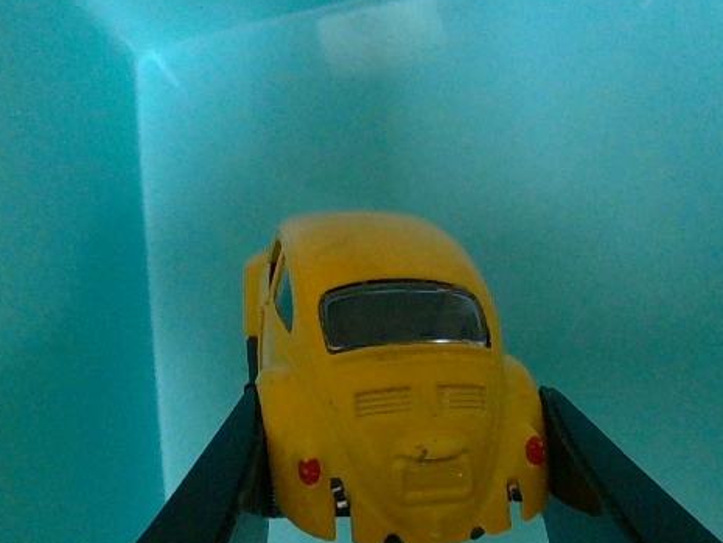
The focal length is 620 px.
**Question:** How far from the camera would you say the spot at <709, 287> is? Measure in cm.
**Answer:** It's roughly 20.1 centimeters from the lens.

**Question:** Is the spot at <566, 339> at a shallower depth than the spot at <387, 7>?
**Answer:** yes

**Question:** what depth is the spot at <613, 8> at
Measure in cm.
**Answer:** The camera is 23.0 centimeters from the spot at <613, 8>.

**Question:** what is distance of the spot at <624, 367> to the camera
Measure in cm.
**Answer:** I'd say 19.7 centimeters.

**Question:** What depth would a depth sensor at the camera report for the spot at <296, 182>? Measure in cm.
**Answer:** About 22.0 centimeters.

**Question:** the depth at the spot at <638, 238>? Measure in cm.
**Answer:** Roughly 20.9 centimeters.

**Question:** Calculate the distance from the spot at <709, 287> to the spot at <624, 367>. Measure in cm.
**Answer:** About 3.9 centimeters, straight-line.

